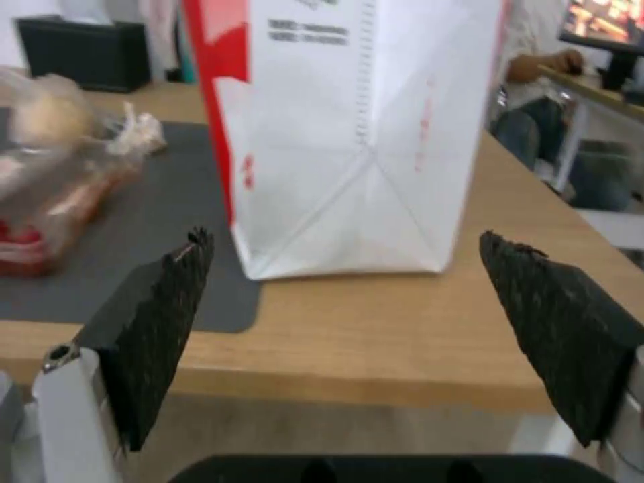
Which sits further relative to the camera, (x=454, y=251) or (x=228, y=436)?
(x=228, y=436)

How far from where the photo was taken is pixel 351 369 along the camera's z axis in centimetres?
24.3

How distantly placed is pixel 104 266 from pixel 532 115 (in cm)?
181.6

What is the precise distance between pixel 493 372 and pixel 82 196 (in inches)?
16.24

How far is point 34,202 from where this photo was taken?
13.50 inches

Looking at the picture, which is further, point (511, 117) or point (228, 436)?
point (511, 117)

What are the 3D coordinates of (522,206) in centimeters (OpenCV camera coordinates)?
(26.8, -3.8, 43.8)

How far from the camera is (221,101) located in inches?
10.56

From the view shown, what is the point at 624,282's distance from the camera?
0.327 m

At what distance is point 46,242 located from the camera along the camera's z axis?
28.0 centimetres

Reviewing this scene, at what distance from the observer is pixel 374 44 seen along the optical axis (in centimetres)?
24.4

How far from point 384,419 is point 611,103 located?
1.031 meters

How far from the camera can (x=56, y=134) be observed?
1.430 feet

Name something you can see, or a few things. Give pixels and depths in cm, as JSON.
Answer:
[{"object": "bag", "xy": [355, 127], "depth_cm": 26.1}]

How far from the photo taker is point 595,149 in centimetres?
114.1

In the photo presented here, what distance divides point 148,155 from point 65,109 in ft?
0.363

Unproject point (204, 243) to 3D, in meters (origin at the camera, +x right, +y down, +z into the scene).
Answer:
(-0.043, 0.000, 0.119)

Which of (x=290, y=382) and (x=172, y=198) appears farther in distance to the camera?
(x=172, y=198)
